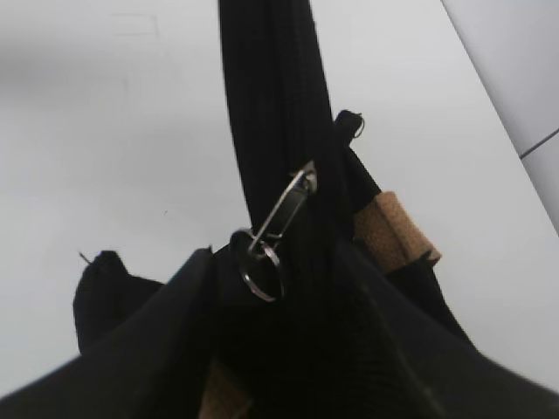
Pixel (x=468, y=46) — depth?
50.7 cm

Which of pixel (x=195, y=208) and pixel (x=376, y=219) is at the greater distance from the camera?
pixel (x=195, y=208)

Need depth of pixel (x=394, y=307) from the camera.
8.6 cm

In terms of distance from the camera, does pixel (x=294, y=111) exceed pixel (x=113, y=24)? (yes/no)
no

